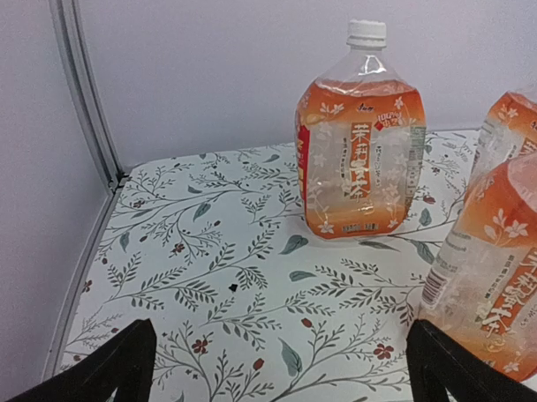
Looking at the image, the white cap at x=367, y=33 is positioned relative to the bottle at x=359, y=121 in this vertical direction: up.
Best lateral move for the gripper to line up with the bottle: right.
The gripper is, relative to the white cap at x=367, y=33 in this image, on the left.
